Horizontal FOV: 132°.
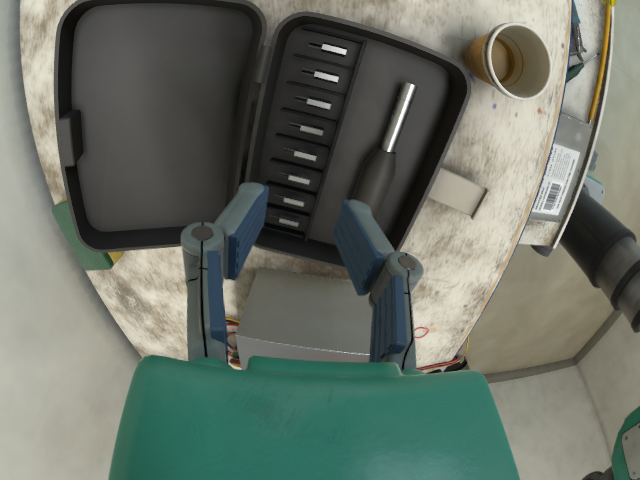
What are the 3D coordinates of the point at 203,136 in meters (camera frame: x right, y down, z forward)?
(-0.083, -0.074, 0.177)

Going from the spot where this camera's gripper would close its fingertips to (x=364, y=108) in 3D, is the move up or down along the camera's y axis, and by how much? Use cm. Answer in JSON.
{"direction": "up", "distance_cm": 8.5}

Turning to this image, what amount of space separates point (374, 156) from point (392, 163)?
1.3 centimetres

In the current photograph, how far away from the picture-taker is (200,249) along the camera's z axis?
0.266ft

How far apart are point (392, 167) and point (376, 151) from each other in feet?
0.052

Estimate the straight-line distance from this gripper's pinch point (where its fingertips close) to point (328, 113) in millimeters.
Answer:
101

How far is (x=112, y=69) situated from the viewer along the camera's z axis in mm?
116

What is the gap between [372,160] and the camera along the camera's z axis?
18.5cm

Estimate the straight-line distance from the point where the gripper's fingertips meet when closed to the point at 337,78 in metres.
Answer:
0.108

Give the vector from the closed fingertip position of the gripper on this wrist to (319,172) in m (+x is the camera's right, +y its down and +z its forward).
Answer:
(0.008, -0.043, 0.076)

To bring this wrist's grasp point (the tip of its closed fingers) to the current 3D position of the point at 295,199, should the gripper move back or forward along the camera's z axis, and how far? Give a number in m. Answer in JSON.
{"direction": "forward", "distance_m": 0.093}

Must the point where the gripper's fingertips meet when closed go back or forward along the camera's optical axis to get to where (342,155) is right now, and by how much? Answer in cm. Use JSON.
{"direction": "forward", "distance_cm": 7.5}

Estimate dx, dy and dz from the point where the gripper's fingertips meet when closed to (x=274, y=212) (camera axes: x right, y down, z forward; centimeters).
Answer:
(-3.1, -1.6, 10.7)

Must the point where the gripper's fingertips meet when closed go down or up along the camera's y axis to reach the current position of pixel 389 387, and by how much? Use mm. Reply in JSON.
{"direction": "down", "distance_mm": 34}

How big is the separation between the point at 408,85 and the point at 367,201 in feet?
0.284

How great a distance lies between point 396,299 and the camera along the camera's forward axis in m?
0.085

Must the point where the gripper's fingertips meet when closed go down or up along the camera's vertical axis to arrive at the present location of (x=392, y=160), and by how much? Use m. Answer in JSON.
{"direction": "up", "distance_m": 0.047}

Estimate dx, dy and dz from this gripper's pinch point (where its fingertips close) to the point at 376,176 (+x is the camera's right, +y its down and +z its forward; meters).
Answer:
(0.047, -0.036, 0.059)

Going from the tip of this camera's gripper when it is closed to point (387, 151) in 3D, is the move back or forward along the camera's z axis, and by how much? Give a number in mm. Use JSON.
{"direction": "forward", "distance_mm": 55}

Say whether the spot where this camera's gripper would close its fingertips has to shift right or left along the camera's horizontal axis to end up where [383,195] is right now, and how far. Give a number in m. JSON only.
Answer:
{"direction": "right", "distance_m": 0.054}
